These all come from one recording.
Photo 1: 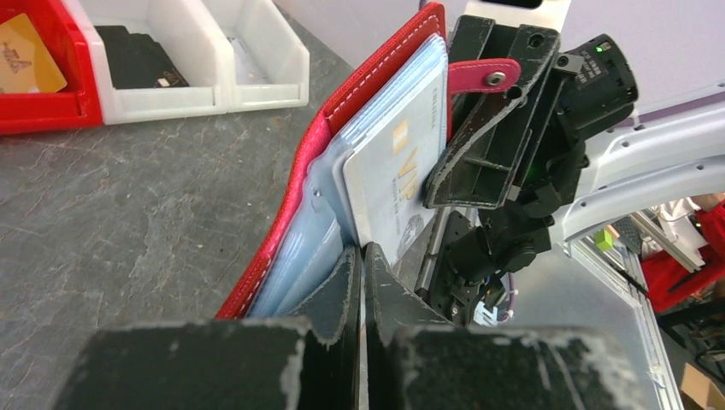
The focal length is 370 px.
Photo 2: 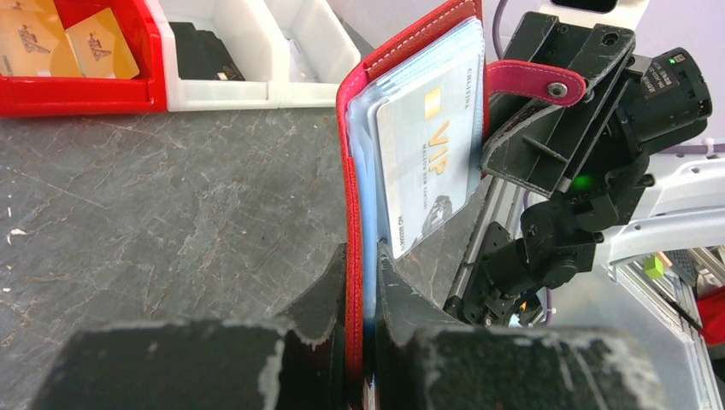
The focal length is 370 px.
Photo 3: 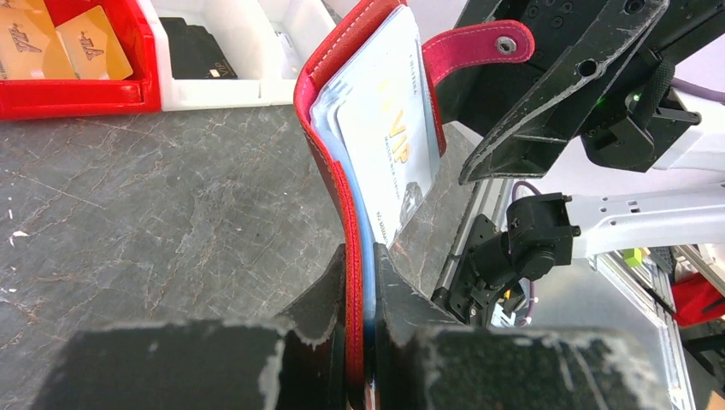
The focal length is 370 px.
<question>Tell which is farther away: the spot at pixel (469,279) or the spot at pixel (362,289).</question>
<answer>spot at pixel (469,279)</answer>
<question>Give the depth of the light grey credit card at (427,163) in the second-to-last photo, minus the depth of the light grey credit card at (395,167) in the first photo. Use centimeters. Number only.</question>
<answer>2.4</answer>
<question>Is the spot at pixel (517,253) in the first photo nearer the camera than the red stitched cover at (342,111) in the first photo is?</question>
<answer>nope</answer>
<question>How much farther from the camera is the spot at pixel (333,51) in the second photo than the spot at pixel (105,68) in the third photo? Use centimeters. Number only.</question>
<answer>15.8</answer>
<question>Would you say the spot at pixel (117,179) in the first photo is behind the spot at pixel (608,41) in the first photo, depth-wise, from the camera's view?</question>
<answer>yep</answer>
